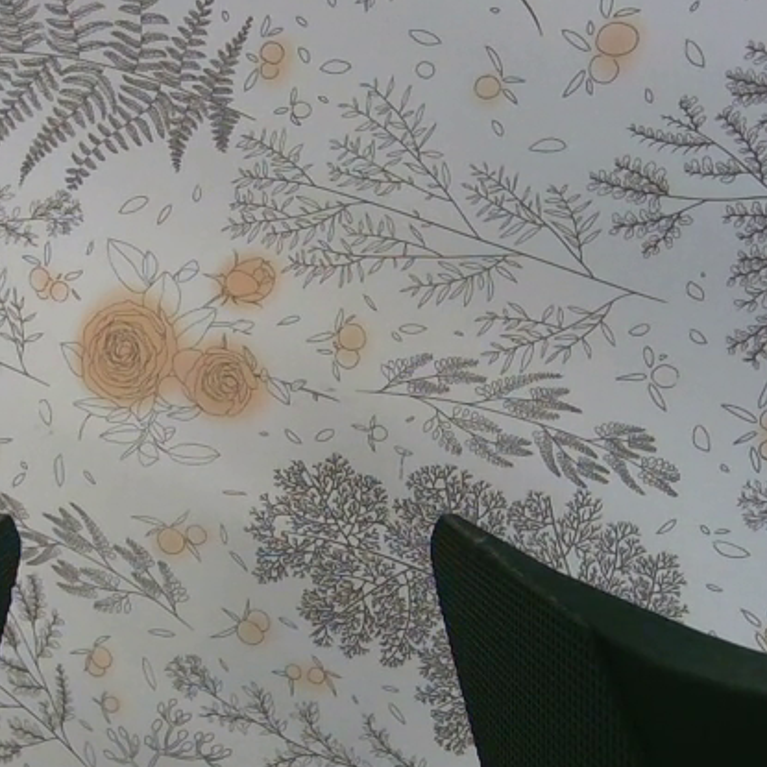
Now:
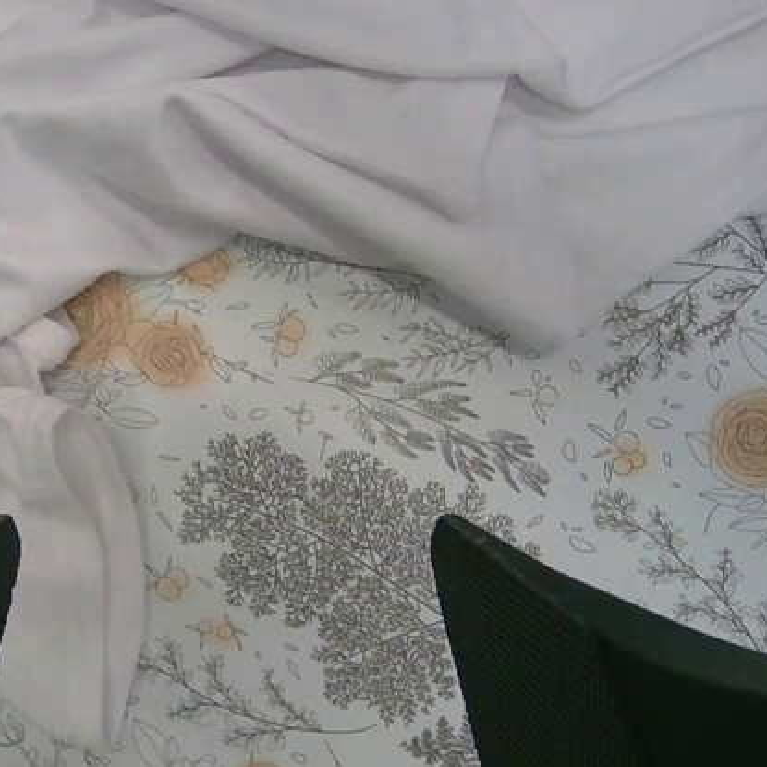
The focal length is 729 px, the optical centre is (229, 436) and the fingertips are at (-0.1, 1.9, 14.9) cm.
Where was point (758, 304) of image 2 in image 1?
out of view
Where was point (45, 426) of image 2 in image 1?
[102, 472]
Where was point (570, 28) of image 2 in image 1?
out of view
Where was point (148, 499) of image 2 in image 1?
[218, 539]
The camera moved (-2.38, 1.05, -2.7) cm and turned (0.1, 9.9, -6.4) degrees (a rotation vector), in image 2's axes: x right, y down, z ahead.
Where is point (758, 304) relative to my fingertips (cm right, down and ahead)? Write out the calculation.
In image 1: out of view, so can't triangulate
Depth by eye ≈ 28.4 cm
Right of the camera ≈ 20.9 cm
Down from the camera ≈ -5.3 cm
Offset = (right, down, depth) − fingertips = (20.9, -5.3, 28.4) − (-0.1, 1.9, 14.9) = (21.0, -7.2, 13.5) cm
Is that point where the fingertips would close? no
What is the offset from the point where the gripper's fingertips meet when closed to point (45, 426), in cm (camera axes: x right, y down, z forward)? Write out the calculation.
In image 1: (102, 472)
Lens distortion: small
Corrected for the turn = (102, 472) rotated by (-0.1, -9.9, 6.4) degrees = (-36, 453)
Shift in x = -36 − 45 = -81 px
Pixels from centre = -36 − 229 = -265 px
Depth = (focal length × move right − pixels from centre × move ahead) / shift = (729 × (-2.38) − (-265) × (-2.7)) / (-81) = (-1735.02 − 715.5) / (-81) = -2450.52 / (-81) = 30.3 cm
Right of the camera = (x − centre x) × depth / focal length = (45 − 229) × 30.3 / 729 = -7.6 cm
Down from the camera = (y − centre y) × depth / focal length = (426 − 436) × 30.3 / 729 = -0.4 cm
Offset = (right, down, depth) − fingertips = (-7.6, -0.4, 30.3) − (-0.1, 1.9, 14.9) = (-7.5, -2.3, 15.4) cm
Is that point where the fingertips would close? no
